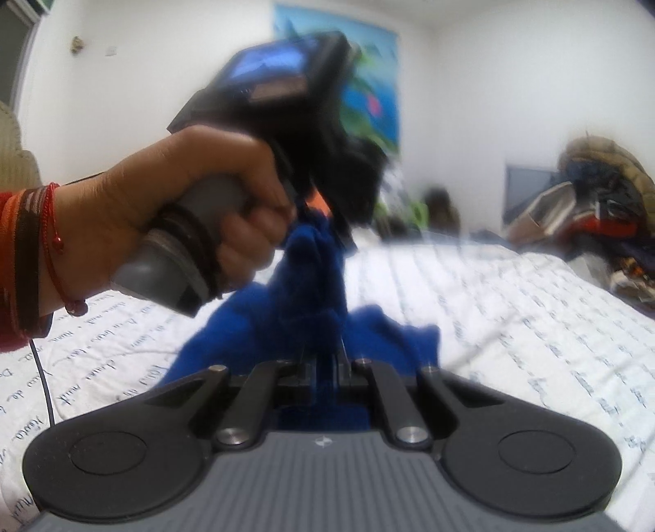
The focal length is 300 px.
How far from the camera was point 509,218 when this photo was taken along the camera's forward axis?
1.870 m

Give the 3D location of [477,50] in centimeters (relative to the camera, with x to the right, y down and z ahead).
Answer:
(140.1, -202.7, 194.8)

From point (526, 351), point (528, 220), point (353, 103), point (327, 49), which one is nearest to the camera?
point (327, 49)

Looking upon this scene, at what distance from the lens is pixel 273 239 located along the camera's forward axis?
0.160 m

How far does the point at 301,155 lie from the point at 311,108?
3.4 cm

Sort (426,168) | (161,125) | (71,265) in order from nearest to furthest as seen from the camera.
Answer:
(71,265) < (161,125) < (426,168)

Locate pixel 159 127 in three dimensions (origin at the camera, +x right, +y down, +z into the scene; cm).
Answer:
(-119.2, -106.9, 181.0)

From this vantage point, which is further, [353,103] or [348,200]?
[353,103]

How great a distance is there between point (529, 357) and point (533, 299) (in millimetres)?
223

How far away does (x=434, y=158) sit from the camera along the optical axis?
2747 mm

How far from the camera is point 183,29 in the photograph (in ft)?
5.308

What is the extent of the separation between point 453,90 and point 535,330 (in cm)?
289.3

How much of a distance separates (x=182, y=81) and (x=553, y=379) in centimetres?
252.8

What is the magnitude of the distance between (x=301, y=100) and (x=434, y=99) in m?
3.183

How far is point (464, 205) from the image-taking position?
2.560m

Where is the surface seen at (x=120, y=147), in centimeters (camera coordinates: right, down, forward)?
(-147.8, -92.3, 172.7)

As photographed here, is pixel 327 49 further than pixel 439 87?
No

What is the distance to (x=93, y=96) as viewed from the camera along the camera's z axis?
1508mm

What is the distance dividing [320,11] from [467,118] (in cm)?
164.5

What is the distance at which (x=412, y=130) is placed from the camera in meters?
2.591

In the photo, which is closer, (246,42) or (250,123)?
(250,123)

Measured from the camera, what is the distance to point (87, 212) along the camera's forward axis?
0.110 meters

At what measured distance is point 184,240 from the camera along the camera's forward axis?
0.413ft
